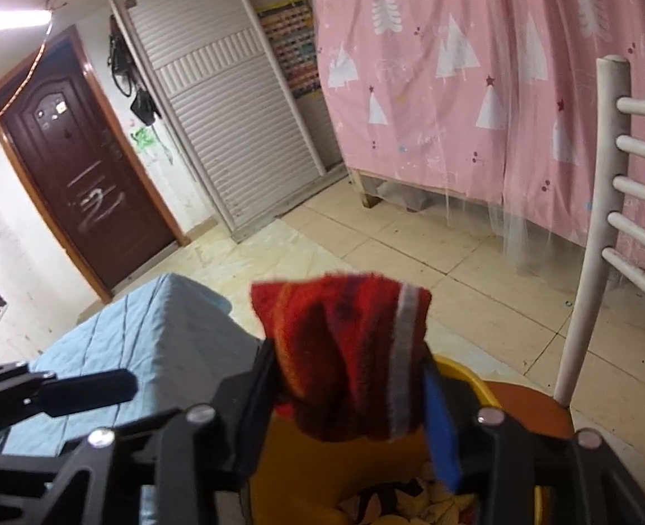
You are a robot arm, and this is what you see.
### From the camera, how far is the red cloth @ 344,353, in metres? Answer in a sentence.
The red cloth @ 344,353 lies at roughly 0.100 m from the camera.

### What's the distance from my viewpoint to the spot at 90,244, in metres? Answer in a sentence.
Relative to the camera, the spot at 90,244 sits at a depth of 2.246 m.

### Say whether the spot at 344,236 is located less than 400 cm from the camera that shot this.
Yes

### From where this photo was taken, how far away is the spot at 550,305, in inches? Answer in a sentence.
Looking through the camera, the spot at 550,305 is about 36.9 in away.

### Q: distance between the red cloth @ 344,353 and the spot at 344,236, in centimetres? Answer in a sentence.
From the red cloth @ 344,353 to the spot at 344,236 it is 165.4 cm.

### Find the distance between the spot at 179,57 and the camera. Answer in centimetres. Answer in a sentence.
The depth of the spot at 179,57 is 159.7 cm.

